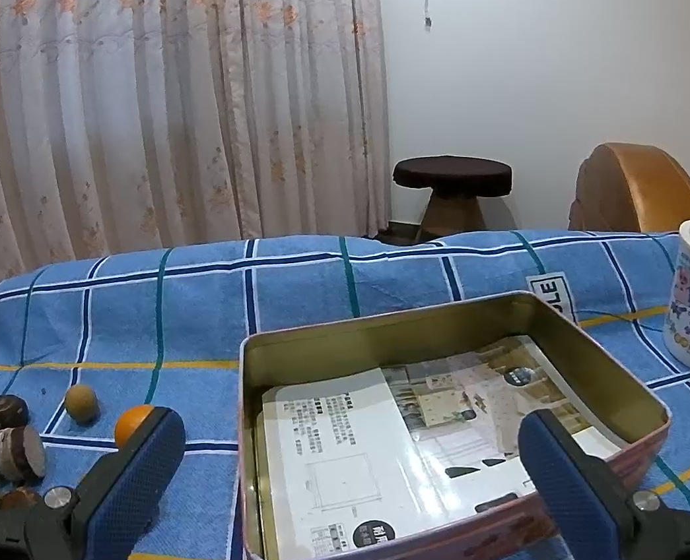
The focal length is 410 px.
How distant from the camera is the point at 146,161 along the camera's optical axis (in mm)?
1078

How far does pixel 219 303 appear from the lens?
0.303 m

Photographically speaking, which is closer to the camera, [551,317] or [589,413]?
[589,413]

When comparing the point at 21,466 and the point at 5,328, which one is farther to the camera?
the point at 5,328

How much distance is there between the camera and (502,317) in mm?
273

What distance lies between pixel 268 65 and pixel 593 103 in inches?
69.39

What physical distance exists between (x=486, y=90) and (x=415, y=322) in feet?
7.571

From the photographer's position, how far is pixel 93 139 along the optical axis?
3.133 feet

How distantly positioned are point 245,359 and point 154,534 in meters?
0.115

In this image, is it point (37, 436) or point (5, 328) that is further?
point (5, 328)

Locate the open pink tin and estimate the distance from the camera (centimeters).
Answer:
(451,435), 21.4 centimeters

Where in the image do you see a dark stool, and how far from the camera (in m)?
(451, 190), 1.906 m

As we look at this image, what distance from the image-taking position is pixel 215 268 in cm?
31.8

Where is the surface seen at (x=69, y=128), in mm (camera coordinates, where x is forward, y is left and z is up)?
(857, 748, 419)

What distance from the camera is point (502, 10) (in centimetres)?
183.3

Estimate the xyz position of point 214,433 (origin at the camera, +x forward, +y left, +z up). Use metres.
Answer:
(0.227, 0.081, -0.093)

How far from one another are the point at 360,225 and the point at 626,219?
1.534 m

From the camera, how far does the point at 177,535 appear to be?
157 mm

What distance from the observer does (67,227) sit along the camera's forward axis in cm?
87.6
